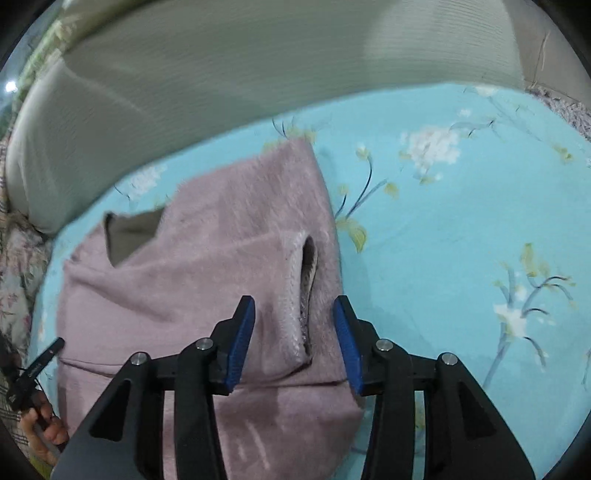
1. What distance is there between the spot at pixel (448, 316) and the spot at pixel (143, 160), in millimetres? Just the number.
455
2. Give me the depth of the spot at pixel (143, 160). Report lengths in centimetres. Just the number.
31.0
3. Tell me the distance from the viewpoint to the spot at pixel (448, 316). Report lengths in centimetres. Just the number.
11.9
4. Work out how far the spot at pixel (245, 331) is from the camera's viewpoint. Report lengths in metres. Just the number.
0.090
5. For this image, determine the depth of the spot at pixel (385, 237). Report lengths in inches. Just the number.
6.3
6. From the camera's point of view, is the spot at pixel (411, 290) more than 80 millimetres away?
Yes
